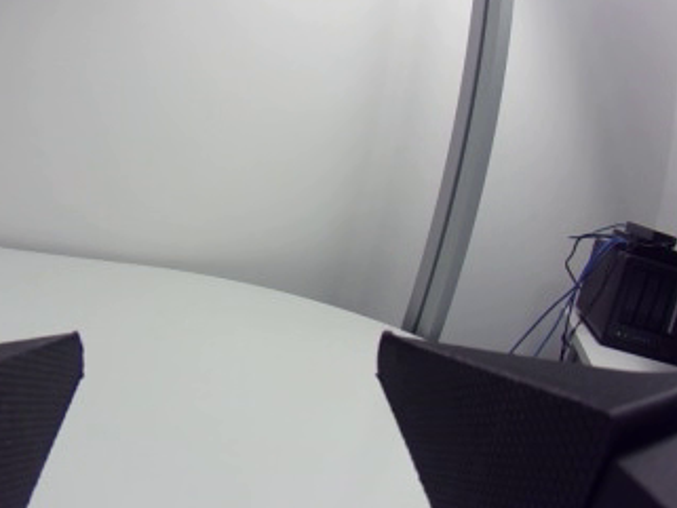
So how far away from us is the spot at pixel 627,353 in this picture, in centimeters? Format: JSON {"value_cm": 87.7}
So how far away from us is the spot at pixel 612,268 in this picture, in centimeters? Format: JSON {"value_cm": 91.5}
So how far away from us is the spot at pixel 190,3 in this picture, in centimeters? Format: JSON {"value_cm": 67.9}
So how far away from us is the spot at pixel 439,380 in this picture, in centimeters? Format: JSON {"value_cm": 8.4}
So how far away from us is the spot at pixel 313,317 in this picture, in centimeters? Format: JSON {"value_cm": 71.7}
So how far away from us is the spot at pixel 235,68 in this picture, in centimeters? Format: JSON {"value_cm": 74.6}
